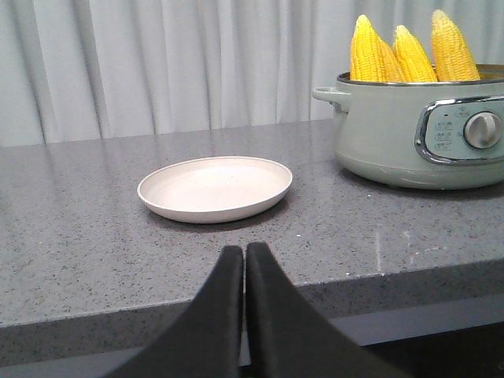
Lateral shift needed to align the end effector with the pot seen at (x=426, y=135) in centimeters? right: 20.6 centimetres
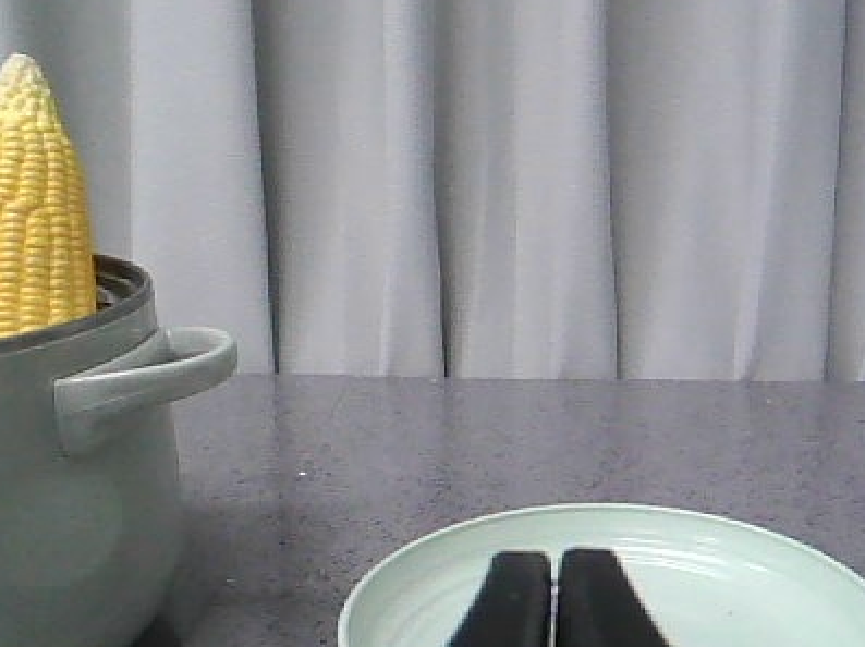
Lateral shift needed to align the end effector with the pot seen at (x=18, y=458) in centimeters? left: 15.3 centimetres
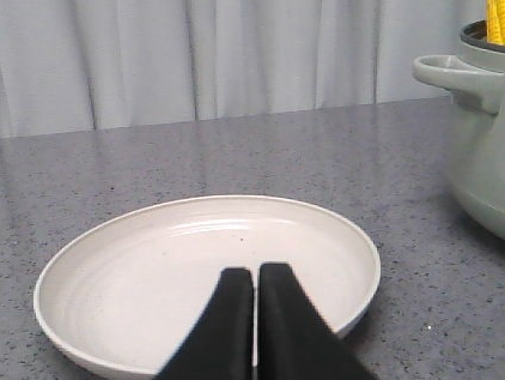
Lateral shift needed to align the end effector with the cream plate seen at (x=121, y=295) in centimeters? left: 7.5 centimetres
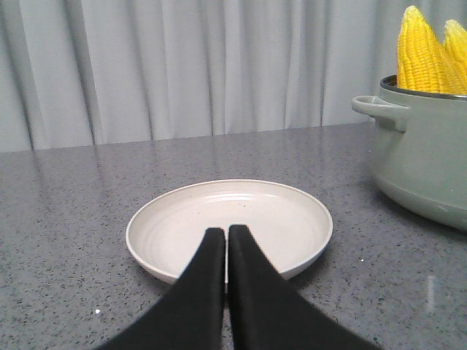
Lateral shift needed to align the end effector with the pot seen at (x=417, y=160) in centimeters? right: 18.6 centimetres
